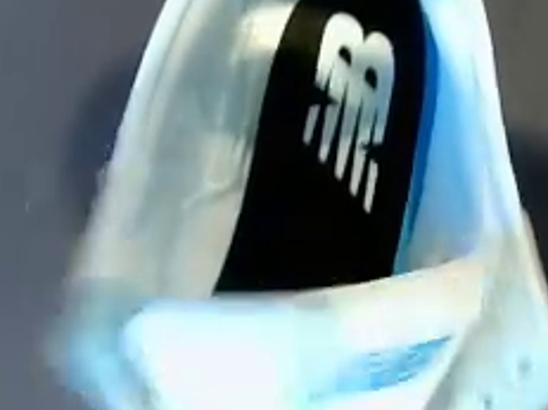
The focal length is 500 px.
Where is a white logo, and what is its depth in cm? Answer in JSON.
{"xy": [354, 72], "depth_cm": 14.7}
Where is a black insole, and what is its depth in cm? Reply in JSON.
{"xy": [338, 122], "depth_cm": 15.2}
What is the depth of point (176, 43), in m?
0.11
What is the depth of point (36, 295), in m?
0.21
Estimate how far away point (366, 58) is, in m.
0.14
